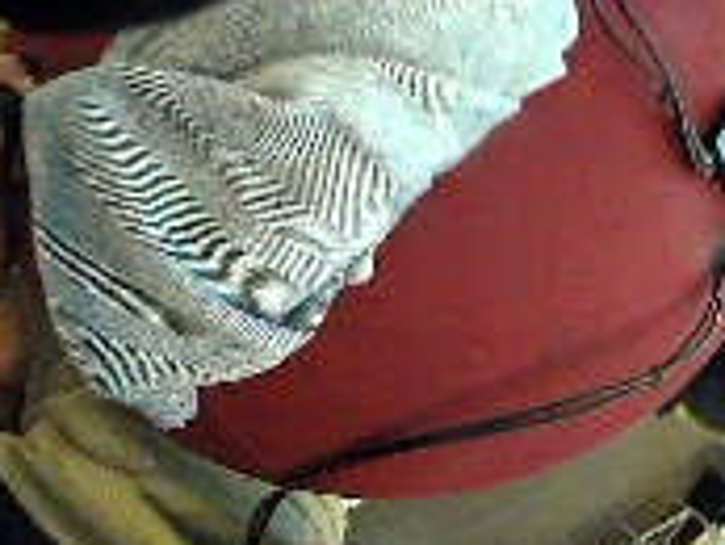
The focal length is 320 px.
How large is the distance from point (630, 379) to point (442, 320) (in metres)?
0.157

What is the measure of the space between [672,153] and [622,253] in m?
0.090

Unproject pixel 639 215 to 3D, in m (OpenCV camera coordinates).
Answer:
(0.177, -0.031, 0.150)

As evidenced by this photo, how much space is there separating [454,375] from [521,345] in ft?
0.142

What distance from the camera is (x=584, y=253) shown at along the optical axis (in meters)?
0.158

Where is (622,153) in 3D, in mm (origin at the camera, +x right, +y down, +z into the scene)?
(160, -73, 143)

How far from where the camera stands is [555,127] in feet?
0.475

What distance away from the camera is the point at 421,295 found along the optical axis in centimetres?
16.6

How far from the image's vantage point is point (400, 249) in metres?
0.163

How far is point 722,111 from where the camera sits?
12.1 centimetres

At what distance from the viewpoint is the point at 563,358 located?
172 mm

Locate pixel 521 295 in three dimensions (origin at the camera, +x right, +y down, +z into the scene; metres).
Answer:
(0.088, 0.016, 0.165)

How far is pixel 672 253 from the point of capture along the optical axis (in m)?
0.152

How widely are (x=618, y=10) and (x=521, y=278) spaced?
0.208 meters

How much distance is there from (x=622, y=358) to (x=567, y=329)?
0.191 ft

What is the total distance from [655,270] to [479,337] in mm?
138

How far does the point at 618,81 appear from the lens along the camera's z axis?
13.3 centimetres

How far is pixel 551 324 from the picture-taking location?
0.550ft
